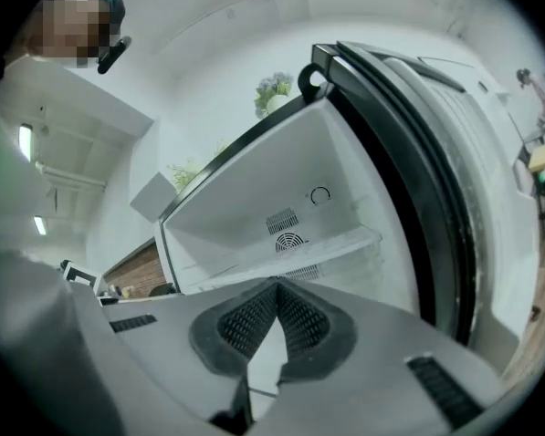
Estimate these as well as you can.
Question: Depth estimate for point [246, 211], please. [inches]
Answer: ~13.2 inches

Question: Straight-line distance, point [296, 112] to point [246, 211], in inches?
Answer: ~9.8 inches

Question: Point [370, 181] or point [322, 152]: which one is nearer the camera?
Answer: point [370, 181]

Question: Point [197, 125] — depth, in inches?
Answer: ~29.2 inches

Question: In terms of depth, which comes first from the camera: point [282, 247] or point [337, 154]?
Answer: point [337, 154]

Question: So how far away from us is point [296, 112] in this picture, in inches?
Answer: ~4.8 inches

